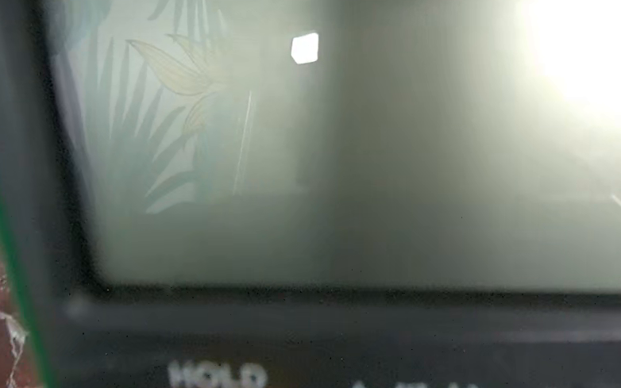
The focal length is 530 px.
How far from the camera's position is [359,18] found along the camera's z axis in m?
0.045

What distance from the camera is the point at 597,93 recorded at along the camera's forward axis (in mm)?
43

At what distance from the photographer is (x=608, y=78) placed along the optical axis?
0.139ft

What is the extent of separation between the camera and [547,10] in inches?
1.62

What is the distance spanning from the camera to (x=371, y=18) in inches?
1.76

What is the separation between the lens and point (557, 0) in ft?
0.133

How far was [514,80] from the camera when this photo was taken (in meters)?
0.044
